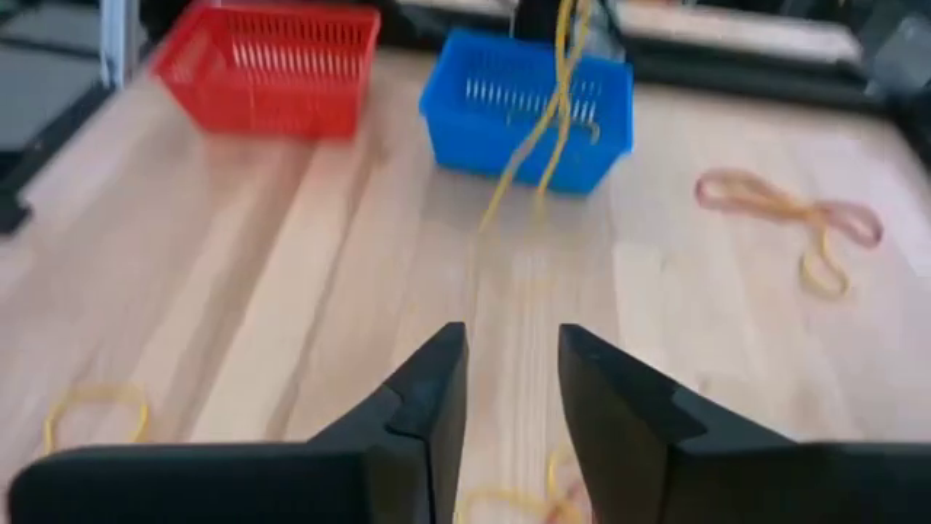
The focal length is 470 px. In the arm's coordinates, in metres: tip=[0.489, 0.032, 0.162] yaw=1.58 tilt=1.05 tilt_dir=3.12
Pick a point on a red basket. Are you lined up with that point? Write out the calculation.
Red basket: at (264, 66)
Going straight down, the gripper lands at: (468, 509)
Gap right in the image ≈ -0.191 m
Gap up in the image ≈ 0.356 m
Image right, in the arm's axes = (cos(yaw), sin(yaw)) = (cos(1.58), sin(1.58)) = (-0.009, 1.000)
Image up, in the arm's axes = (-sin(yaw), cos(yaw)) = (-1.000, -0.009)
Move = gap right × image right + gap up × image up = -0.191 × (-0.009, 1.000) + 0.356 × (-1.000, -0.009) = (-0.354, -0.194) m
Goal = tip + move = (0.489, 0.032) + (-0.354, -0.194) = (0.135, -0.162) m
Length of the move = √((-0.354)² + (-0.194)²) = 0.404 m
Lined up (within 0.02 m)? 0.404 ≥ 0.02, so no
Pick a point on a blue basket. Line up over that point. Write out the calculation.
Blue basket: at (492, 79)
Going straight down, the gripper lands at: (468, 509)
Gap right in the image ≈ 0.016 m
Gap up in the image ≈ 0.332 m
Image right, in the arm's axes = (cos(yaw), sin(yaw)) = (cos(1.58), sin(1.58)) = (-0.009, 1.000)
Image up, in the arm's axes = (-sin(yaw), cos(yaw)) = (-1.000, -0.009)
Move = gap right × image right + gap up × image up = 0.016 × (-0.009, 1.000) + 0.332 × (-1.000, -0.009) = (-0.332, 0.013) m
Goal = tip + move = (0.489, 0.032) + (-0.332, 0.013) = (0.157, 0.045) m
Length of the move = √((-0.332)² + 0.013²) = 0.332 m
Lined up to begin with (within 0.02 m)? 0.332 ≥ 0.02, so no
